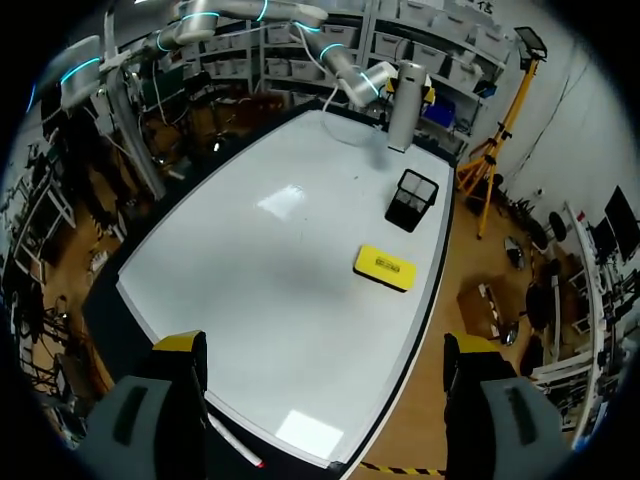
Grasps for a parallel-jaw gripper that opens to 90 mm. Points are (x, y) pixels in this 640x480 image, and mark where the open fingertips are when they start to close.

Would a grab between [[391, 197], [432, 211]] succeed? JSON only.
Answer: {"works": true}

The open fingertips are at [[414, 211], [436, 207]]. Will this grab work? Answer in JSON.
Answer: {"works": false, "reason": "finger_hits_object"}

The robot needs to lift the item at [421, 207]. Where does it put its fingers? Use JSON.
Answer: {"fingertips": [[395, 185], [433, 207]]}

